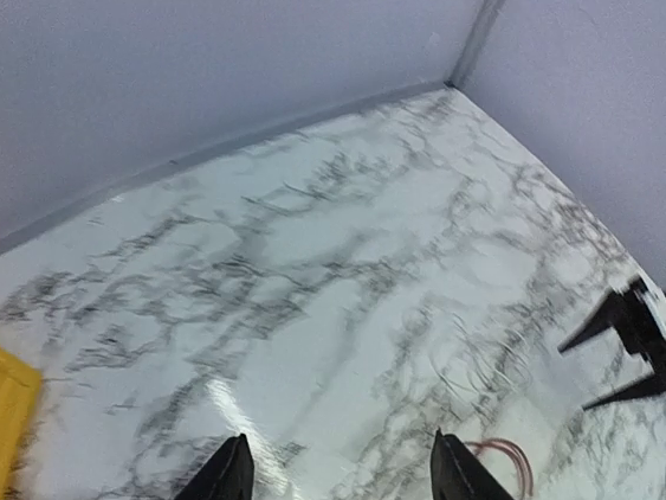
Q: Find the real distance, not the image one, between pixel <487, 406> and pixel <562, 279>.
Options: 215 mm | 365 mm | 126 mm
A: 215 mm
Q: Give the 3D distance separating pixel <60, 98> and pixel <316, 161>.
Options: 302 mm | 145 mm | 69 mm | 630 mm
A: 302 mm
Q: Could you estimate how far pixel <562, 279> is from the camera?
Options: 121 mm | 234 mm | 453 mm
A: 453 mm
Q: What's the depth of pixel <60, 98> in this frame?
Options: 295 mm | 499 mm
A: 295 mm
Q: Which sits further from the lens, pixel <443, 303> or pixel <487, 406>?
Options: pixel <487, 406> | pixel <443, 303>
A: pixel <443, 303>
